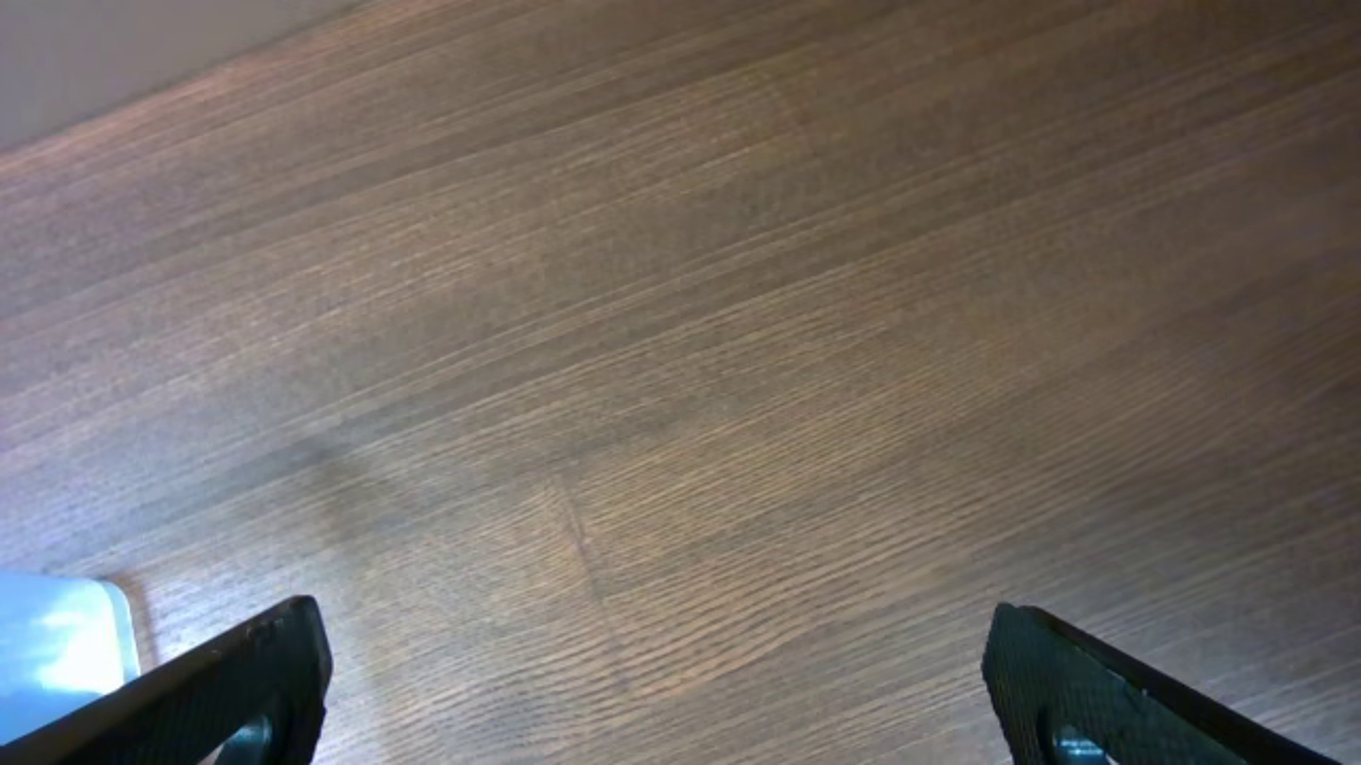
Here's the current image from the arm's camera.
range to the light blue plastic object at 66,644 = 0.284 m
